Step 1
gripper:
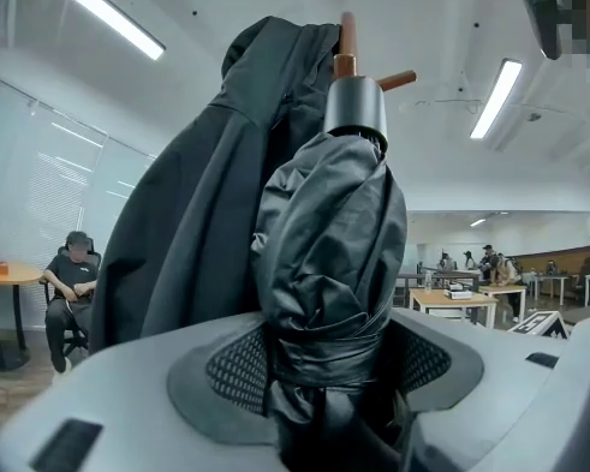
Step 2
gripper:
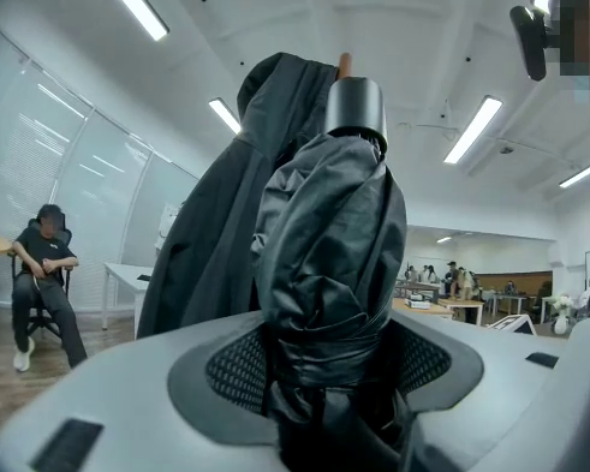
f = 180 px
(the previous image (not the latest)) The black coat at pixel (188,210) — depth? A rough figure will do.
It's about 115 millimetres away.

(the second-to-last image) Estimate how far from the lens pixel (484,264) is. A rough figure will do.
2473 millimetres from the camera.

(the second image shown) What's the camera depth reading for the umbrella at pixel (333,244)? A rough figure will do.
I'd estimate 81 millimetres.

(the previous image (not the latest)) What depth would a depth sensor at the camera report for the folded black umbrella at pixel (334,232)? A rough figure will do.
I'd estimate 80 millimetres.

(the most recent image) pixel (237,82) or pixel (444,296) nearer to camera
Pixel (237,82) is nearer.

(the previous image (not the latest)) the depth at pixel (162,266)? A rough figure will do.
Roughly 102 millimetres from the viewpoint.

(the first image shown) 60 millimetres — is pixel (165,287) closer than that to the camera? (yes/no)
No

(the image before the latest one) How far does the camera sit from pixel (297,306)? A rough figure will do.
Maybe 85 millimetres.

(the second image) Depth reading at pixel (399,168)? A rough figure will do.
Pixel (399,168) sits about 3278 millimetres away.

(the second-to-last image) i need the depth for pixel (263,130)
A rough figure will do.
It's 165 millimetres away.

